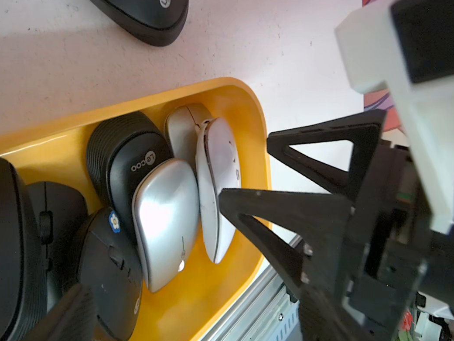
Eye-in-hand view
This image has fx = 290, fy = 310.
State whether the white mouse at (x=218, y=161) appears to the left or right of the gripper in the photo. Right
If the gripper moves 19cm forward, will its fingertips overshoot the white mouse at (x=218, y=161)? Yes
